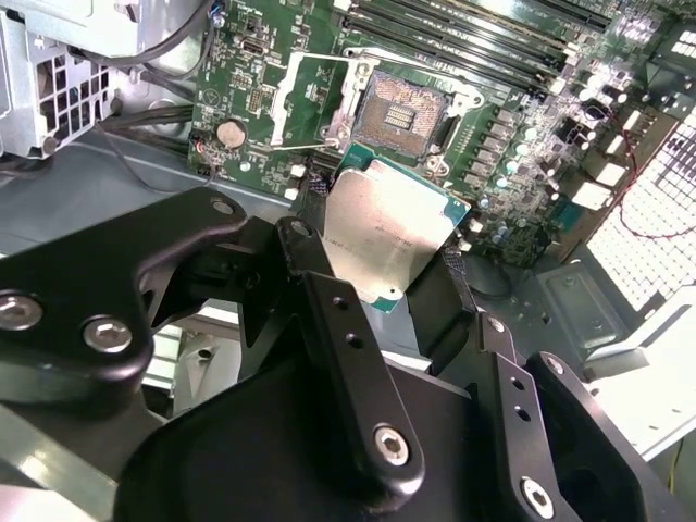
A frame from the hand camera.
Could you tell me how far apart pixel 550,310 and pixel 349,426 really are? Answer in cm.
28.0 cm.
What's the distance between pixel 555,331 and pixel 494,431? Answer in cm.
24.2 cm.
How far off is pixel 494,431 from whoever took this picture? Answer in cm.
7.9 cm.
Compute the norm of the vector from pixel 358,274 to pixel 439,450. Answer in cm.
8.1 cm.
